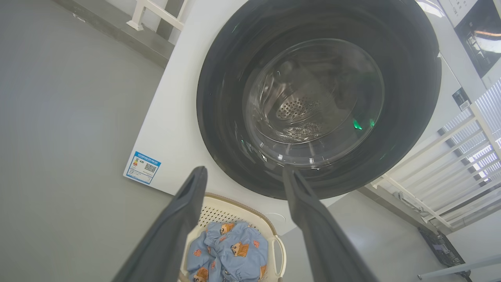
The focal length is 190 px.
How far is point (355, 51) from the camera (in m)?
0.345
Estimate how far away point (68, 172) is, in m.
0.473
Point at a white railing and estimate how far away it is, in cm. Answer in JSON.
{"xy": [432, 176], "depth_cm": 150.1}
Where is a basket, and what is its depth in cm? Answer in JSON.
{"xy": [221, 210], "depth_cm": 55.3}
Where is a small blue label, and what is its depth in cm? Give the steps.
Pixel: (143, 167)
Edge pixels: (130, 163), (154, 174)
Apparent size = √((154 - 130)² + (174 - 163)²) = 26 px
Physical size ≈ 6.6 cm
Distance = focal length × physical size / apparent size = 190 × 6.6 / 26 = 48.2 cm
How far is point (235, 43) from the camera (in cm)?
30.7
